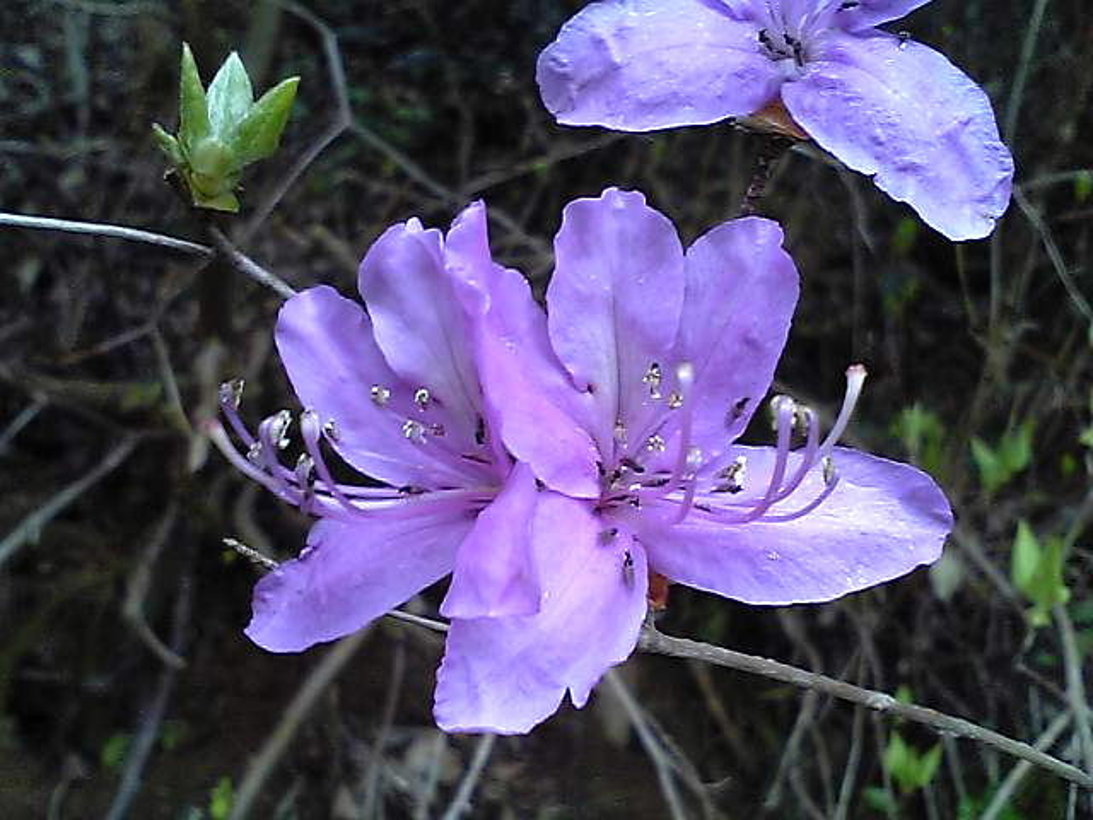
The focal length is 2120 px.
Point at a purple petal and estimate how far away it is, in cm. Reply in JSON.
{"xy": [817, 540], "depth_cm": 21.9}
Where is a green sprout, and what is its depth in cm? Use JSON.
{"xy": [222, 130], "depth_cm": 24.0}
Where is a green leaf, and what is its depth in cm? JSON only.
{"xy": [192, 103], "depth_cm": 23.6}
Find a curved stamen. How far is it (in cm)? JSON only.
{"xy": [683, 433], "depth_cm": 21.5}
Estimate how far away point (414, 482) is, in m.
0.228
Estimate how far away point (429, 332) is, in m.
0.223
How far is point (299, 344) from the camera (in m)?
0.230
